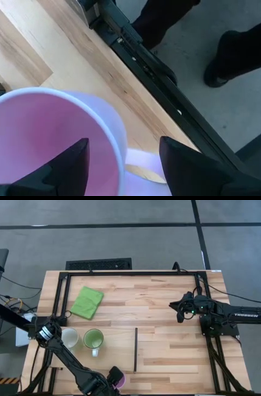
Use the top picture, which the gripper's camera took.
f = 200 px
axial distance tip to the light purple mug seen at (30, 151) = 0.037 m.
